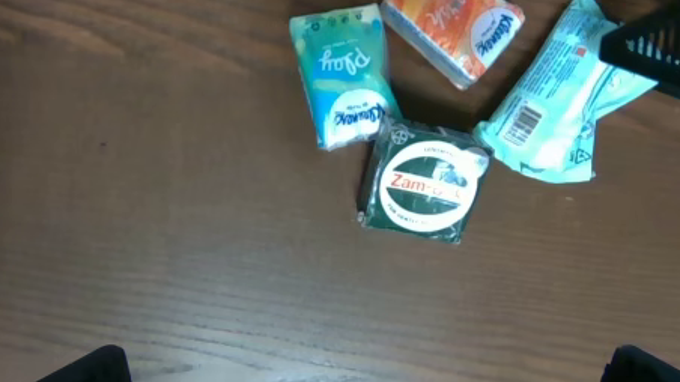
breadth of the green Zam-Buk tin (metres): 0.065
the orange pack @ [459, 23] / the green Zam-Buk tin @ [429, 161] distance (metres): 0.085
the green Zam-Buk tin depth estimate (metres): 0.275
